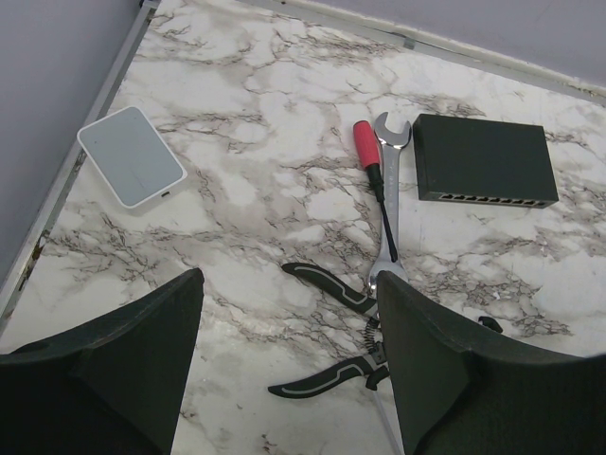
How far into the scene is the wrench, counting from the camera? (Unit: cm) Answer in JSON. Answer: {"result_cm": 43.3}
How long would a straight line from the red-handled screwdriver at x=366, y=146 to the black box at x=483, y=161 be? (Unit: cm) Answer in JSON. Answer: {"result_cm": 13.4}
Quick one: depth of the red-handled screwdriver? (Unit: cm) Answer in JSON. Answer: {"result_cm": 41.6}
